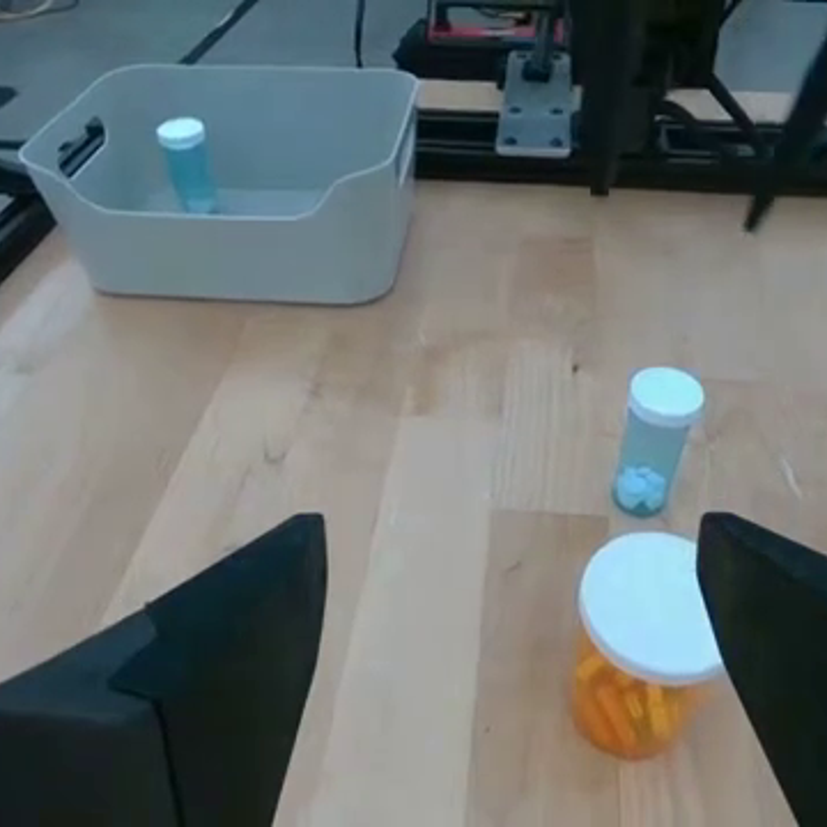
Q: If I nudge the white cap located at (x=644, y=616) horizontally to increase its separation from the gripper, does it move right or left?
A: right
Q: As the wrist camera sees it, which direction, right or left, brings the gripper toward contact with the pale blue bottle located at (x=665, y=400)?
A: right
Q: If only the right half of the picture were blacked out, would the pale blue bottle located at (x=665, y=400) be mostly blacked out too?
A: yes
Q: Suppose a robot drags the white cap located at (x=644, y=616) a little to the right. Relative to the image, is that toward the centre or away from the centre?
A: away from the centre
